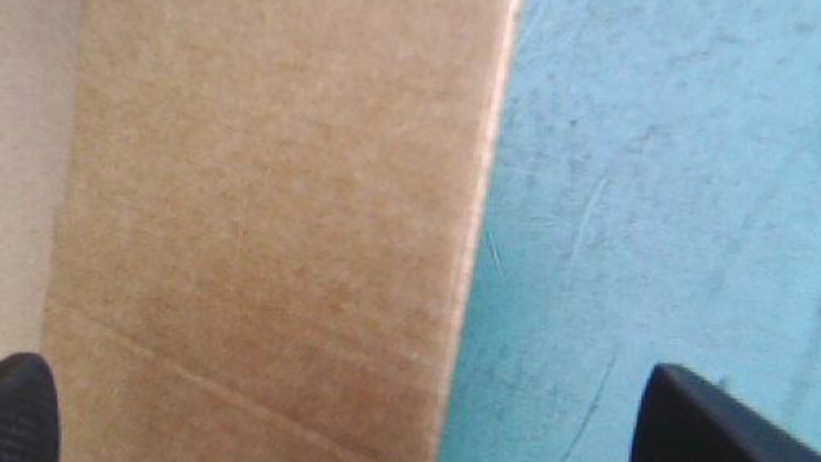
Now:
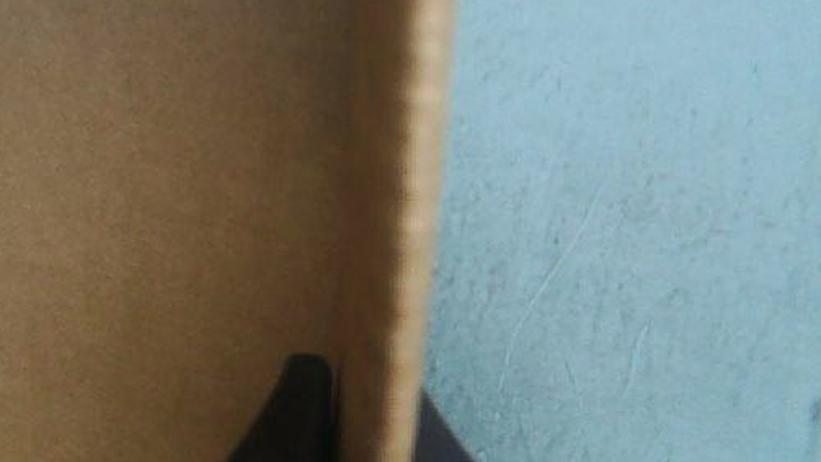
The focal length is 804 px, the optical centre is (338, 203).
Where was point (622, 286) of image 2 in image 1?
[575, 121]
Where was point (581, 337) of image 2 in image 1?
[511, 192]
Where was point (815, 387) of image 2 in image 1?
out of view
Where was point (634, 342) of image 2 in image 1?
[584, 199]
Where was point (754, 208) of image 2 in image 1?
[783, 1]
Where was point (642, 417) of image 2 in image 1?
[586, 300]
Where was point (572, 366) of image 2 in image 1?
[495, 233]
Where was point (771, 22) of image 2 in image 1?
out of view
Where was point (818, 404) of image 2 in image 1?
out of view
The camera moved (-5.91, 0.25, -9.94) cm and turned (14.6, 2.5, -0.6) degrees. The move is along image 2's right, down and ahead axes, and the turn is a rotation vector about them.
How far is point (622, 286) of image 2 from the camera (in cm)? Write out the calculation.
In image 1: (575, 121)
Lens distortion: small
With the camera's turn undone = (575, 121) rotated by (-14.6, -2.5, 0.6) degrees = (538, 329)
Shift in x = 538 − 622 = -84 px
Pixels from centre = 538 − 338 = 200 px
Depth = (focal length × move right − pixels from centre × move ahead) / shift = (804 × (-5.91) − 200 × (-9.94)) / (-84) = (-4751.64 − (-1988)) / (-84) = -2763.64 / (-84) = 32.9 cm
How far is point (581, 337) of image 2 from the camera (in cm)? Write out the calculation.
In image 1: (511, 192)
Lens distortion: small
With the camera's turn undone = (511, 192) rotated by (-14.6, -2.5, 0.6) degrees = (478, 402)
Shift in x = 478 − 581 = -103 px
Pixels from centre = 478 − 338 = 140 px
Depth = (focal length × move right − pixels from centre × move ahead) / shift = (804 × (-5.91) − 140 × (-9.94)) / (-103) = (-4751.64 − (-1391.6)) / (-103) = -3360.04 / (-103) = 32.6 cm
